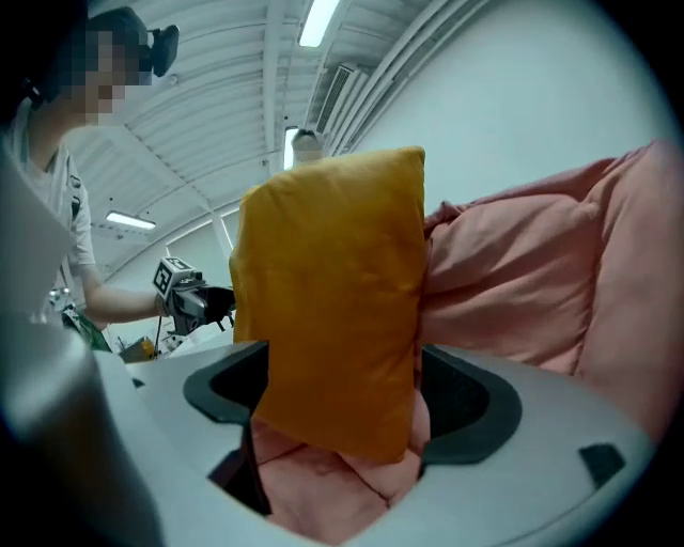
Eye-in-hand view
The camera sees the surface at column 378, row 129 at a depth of 2.06m.
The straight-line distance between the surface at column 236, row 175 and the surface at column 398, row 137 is 3.05m.
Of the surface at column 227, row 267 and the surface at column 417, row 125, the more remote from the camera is the surface at column 227, row 267.
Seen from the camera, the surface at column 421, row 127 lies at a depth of 1.51m.
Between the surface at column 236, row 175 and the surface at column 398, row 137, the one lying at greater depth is the surface at column 236, row 175.
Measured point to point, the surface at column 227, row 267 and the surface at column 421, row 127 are 4.78m apart.
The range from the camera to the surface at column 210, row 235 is 3.40m.
